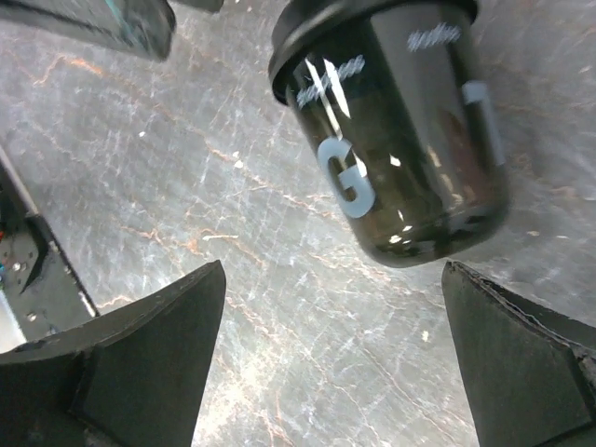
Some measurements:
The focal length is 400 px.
Q1. fingertips to the black cup at (375, 76), forward component along the gripper's pointing direction only? Answer in inches.
A1. Projected onto the approach axis, the distance from the fingertips to the black cup at (375, 76) comes to 1.6 in.

Q2. How far does the TCP still need to travel forward to reach the level of the lid at (299, 25)? Answer in inches.
A2. Depth-wise, along the approach, the lid at (299, 25) lies in front of the fingers by 2.2 in.

Q3. How far is the lid at (299, 25) displaced sideways from the gripper fingers? Answer in inches.
A3. Compared with the fingertips, the lid at (299, 25) sits off to the side by 0.4 in left.

Q4. Please report the left/right offset of the black cup at (375, 76) from the gripper. Answer in inches.
A4. Seen from the wrist camera, the black cup at (375, 76) is offset from the fingertips by 0.6 in right.

